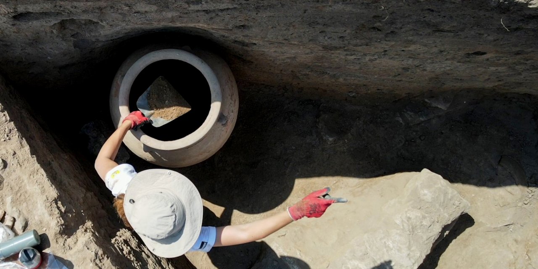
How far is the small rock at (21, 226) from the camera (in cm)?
178.1
